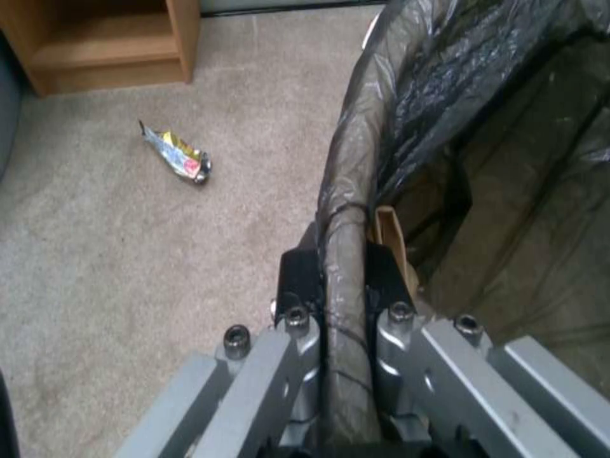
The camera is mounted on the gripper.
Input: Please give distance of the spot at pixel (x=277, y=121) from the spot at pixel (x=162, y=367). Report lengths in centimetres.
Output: 47.7
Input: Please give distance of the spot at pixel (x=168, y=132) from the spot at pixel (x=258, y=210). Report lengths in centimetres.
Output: 25.2
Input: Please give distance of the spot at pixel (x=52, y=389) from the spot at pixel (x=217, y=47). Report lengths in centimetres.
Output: 75.7
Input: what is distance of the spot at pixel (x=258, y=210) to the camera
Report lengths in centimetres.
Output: 61.4
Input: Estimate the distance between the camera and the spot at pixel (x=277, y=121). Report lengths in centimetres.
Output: 75.6
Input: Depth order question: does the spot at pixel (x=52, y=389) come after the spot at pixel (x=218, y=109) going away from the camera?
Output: No.
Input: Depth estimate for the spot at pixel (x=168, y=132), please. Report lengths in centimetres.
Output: 67.8
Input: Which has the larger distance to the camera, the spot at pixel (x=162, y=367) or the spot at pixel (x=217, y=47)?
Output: spot at pixel (x=217, y=47)
